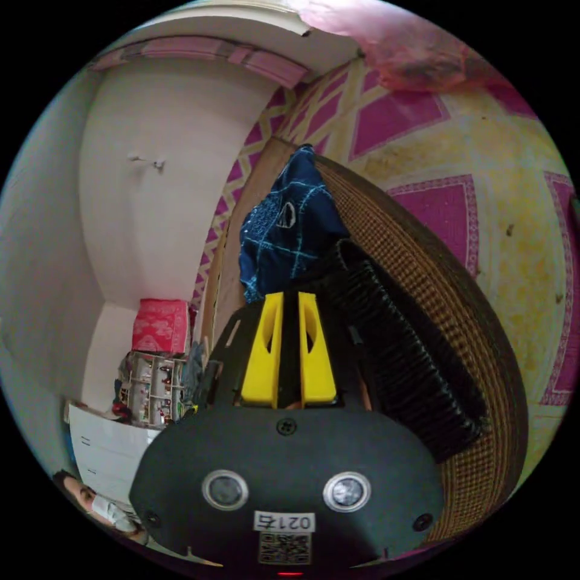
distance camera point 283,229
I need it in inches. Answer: 12.3
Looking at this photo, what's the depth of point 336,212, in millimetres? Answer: 232
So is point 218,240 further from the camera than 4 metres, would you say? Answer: No.
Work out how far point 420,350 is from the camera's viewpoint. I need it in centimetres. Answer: 10.5
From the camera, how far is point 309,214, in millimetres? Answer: 234
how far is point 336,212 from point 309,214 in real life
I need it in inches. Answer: 1.6
